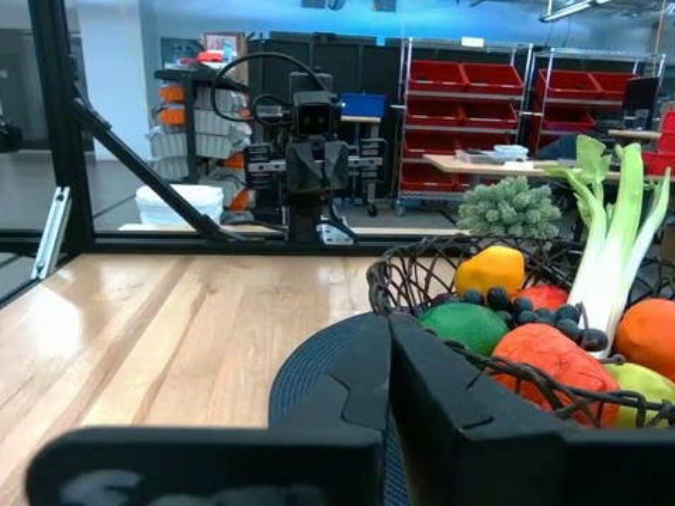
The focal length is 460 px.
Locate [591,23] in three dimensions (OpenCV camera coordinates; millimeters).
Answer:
(2650, -2401, 4688)

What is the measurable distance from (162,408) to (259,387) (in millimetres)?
82

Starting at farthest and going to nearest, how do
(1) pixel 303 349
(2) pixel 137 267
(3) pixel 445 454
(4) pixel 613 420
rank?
(2) pixel 137 267 → (1) pixel 303 349 → (4) pixel 613 420 → (3) pixel 445 454

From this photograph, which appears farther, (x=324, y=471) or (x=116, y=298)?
(x=116, y=298)

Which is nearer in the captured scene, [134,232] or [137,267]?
[137,267]

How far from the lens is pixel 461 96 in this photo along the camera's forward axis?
428.6cm

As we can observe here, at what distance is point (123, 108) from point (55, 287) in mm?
5219

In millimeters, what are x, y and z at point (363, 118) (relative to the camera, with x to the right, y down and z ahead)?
(246, -1268, 4296)

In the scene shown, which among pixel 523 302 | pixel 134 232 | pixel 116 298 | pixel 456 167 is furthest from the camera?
pixel 456 167

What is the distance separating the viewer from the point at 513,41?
4.603 m

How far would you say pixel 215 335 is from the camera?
0.492 meters

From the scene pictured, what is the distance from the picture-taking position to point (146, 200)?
237.2 centimetres

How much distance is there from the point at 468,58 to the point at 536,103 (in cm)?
81.0

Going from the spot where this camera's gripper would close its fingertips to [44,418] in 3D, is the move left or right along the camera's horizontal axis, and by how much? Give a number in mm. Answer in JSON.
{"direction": "left", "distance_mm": 243}

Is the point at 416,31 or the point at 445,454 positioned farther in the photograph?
the point at 416,31

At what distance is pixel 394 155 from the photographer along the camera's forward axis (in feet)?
14.849

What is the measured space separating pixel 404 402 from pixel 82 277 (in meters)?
0.667

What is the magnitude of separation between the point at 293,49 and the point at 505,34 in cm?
218.9

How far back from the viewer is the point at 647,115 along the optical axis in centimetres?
398.0

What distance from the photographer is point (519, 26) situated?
4.647 meters

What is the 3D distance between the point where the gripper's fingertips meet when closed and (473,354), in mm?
163

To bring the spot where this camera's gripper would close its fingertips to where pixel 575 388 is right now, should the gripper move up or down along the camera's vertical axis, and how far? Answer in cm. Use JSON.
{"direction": "down", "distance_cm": 5.0}

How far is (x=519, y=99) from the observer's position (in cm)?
431.1

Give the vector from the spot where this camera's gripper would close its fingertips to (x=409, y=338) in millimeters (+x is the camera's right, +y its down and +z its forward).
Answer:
(3, -2, -18)

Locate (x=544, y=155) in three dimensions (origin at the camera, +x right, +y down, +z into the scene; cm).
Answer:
(145.7, -68.6, 316.9)

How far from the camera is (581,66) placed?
15.001 feet

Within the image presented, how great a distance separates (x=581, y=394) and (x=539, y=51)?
5085mm
